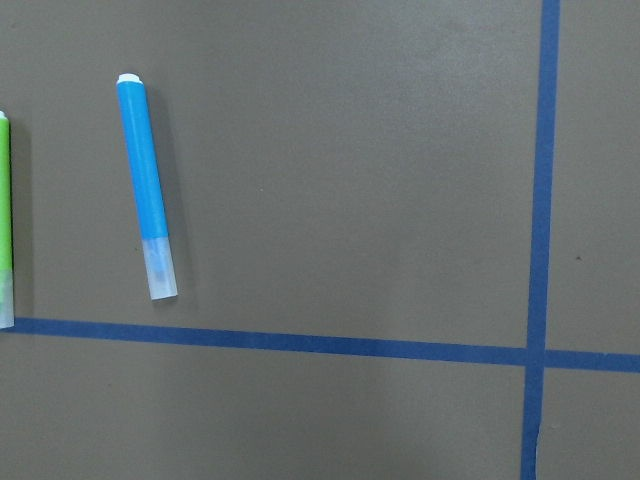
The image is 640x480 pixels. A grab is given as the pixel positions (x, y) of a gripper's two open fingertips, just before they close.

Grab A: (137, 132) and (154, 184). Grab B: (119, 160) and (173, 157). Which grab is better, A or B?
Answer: B

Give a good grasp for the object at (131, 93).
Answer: [[121, 192], [180, 181]]

